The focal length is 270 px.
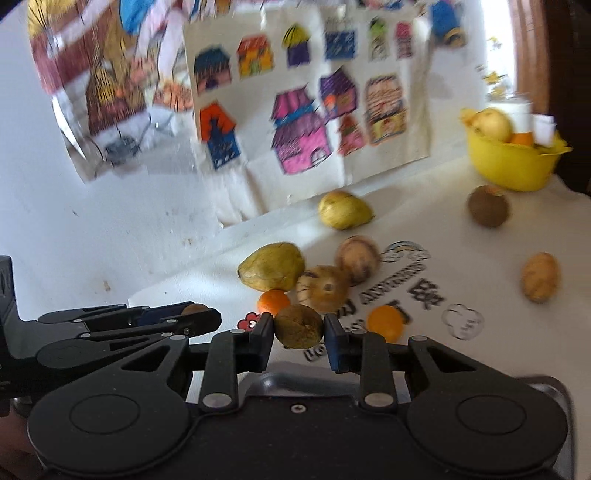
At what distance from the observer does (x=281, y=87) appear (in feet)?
0.93

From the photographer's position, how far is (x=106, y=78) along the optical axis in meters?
0.20

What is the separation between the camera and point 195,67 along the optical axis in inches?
8.84

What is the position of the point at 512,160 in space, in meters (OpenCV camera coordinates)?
(0.322, -0.141, 0.304)

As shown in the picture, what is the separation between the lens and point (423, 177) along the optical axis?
1.422ft

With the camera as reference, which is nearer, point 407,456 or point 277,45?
point 407,456

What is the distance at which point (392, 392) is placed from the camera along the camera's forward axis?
0.193 feet

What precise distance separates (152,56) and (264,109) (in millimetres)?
150

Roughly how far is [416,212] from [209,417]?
0.38 m

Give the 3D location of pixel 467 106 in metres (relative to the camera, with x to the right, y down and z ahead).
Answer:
(0.329, -0.288, 0.405)

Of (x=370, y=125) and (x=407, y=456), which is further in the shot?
(x=370, y=125)

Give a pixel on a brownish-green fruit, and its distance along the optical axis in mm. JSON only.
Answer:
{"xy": [298, 326], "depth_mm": 131}

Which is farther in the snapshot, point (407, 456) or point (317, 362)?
point (317, 362)

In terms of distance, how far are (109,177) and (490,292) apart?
0.45 meters

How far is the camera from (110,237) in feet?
0.99

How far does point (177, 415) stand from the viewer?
4.7cm

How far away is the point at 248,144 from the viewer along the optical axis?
1.030 ft

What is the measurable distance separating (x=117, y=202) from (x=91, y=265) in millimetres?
107
